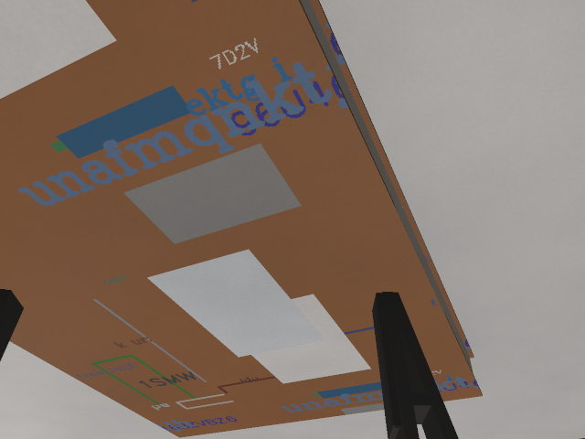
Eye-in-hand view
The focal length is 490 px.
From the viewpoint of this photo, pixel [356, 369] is 6.9 in away.
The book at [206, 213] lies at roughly 4.6 in from the camera.
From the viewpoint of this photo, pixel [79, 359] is 7.0 in away.
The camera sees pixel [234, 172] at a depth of 4.2 in.
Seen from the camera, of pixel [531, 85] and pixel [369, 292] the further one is pixel [369, 292].
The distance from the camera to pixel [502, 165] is 4.9 in.
